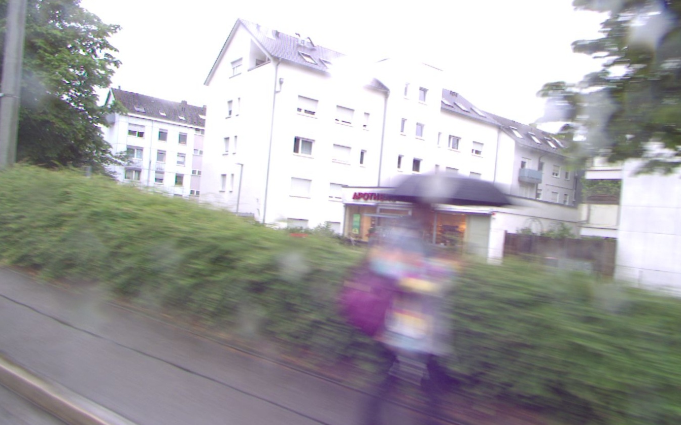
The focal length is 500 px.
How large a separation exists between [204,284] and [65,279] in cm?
239

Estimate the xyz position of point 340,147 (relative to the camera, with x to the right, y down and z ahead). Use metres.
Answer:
(0.07, -4.80, 39.05)

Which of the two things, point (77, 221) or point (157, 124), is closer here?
point (77, 221)

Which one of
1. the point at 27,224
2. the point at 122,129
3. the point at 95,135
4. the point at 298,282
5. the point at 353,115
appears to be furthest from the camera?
the point at 122,129

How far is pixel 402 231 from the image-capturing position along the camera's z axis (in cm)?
279

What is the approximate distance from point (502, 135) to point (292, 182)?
24051 mm

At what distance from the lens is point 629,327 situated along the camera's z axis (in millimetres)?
3364

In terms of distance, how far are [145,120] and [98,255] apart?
67.4m

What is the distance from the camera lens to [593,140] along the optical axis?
277 inches

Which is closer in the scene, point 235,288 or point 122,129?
point 235,288

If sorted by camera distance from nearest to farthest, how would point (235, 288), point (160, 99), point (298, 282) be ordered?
point (298, 282), point (235, 288), point (160, 99)

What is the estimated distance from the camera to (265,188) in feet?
116

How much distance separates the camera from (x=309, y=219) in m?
37.5

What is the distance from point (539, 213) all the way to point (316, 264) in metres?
25.3

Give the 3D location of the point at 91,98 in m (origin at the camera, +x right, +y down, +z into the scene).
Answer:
(-10.78, -4.79, 22.96)

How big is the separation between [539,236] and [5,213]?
2205cm

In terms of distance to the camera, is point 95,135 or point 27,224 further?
point 95,135

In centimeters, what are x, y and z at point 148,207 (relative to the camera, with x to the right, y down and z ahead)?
(-232, -5, 632)

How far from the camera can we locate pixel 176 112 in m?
73.4

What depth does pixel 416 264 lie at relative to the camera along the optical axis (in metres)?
2.72

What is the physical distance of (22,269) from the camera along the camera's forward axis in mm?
7249

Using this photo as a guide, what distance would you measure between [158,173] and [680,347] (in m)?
72.1

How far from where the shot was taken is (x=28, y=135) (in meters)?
24.0
